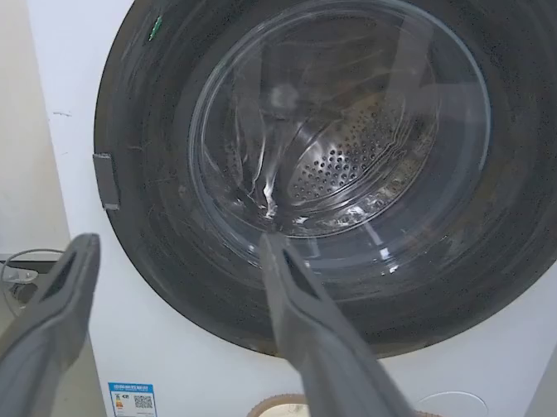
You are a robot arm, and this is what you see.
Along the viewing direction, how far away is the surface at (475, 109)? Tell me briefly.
It's roughly 46 cm from the lens.
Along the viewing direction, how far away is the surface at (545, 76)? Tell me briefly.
It's roughly 41 cm from the lens.
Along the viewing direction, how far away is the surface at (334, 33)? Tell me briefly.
It's roughly 42 cm from the lens.
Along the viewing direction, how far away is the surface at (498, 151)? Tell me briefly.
It's roughly 45 cm from the lens.
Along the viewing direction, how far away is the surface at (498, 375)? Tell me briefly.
It's roughly 59 cm from the lens.
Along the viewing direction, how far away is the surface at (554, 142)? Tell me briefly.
It's roughly 43 cm from the lens.
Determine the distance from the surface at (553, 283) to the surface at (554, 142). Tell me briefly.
20 cm
